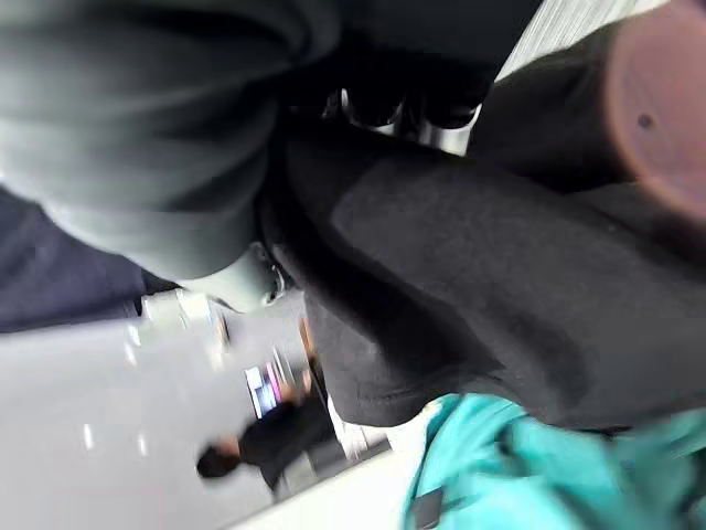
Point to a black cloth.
(485, 277)

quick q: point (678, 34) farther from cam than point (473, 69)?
Yes.

